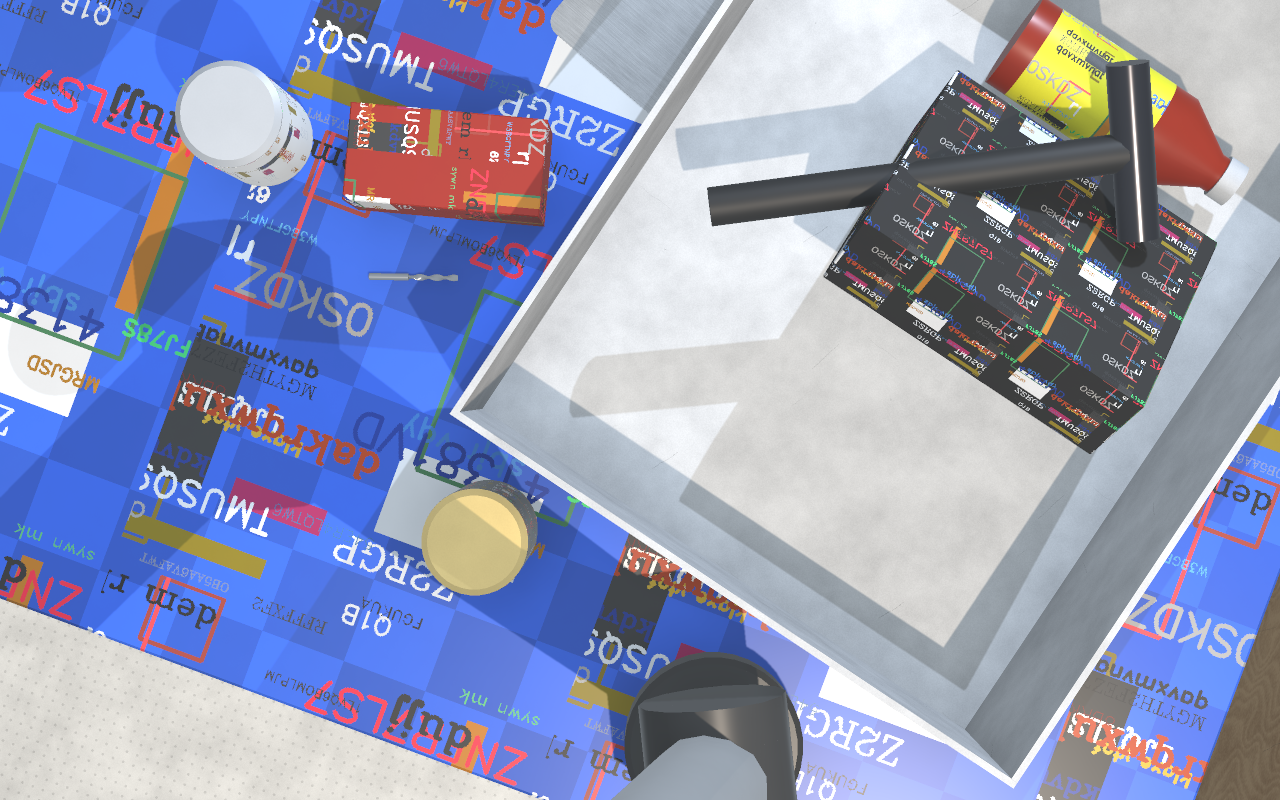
How much distance separates the camera from the hammer at <989, 169> in meters? Number only. 1.21
Let me know the depth of the can at <479, 537>. (Unit: meters) Number only. 1.21
How far is the spot at pixel <919, 618> to the box at <1023, 274> in meters? Number only. 0.26
For this image, determine the depth of the spot at pixel <471, 533>. (Unit: meters) Number only. 1.21
How far back from the lens is the box at <1023, 274> in meters? Number only. 1.20
What's the distance to the spot at pixel <820, 549> from the camera position in meters? Number only. 1.32
Tell me how far into the scene the spot at pixel <992, 285> sits, measured from the camera. (Unit: meters) Number only. 1.19
What depth would a depth sensor at the camera report for the spot at pixel <509, 791> in meters? Number only. 2.06
